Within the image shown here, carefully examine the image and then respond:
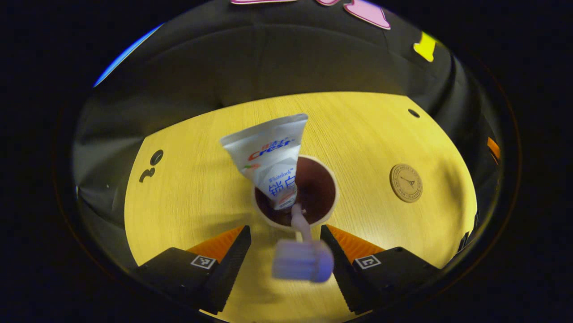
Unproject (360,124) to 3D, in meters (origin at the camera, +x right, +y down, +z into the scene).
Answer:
(0.180, -0.111, 0.297)

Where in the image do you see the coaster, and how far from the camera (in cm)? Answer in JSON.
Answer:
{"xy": [406, 182], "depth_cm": 20.5}

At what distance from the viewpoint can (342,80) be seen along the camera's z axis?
1.039 ft

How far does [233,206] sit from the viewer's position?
0.199 meters

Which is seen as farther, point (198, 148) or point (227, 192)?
point (198, 148)

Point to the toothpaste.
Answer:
[273,157]

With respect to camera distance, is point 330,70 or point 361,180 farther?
point 330,70

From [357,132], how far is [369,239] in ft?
0.799

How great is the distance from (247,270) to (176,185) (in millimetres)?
214

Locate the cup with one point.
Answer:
(313, 197)

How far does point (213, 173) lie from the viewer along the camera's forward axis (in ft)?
0.760

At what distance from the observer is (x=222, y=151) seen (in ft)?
0.853

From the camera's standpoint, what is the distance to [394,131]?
285mm

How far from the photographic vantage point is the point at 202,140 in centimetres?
28.1

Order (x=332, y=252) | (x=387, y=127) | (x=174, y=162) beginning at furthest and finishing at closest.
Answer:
(x=387, y=127) → (x=174, y=162) → (x=332, y=252)

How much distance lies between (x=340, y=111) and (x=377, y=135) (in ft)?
0.385

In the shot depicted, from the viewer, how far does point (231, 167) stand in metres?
0.239

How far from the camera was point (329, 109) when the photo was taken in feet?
1.071

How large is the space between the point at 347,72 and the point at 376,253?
0.425 m

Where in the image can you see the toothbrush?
(302, 251)

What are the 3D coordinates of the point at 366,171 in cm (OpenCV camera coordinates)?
(14.5, 1.3, 22.7)
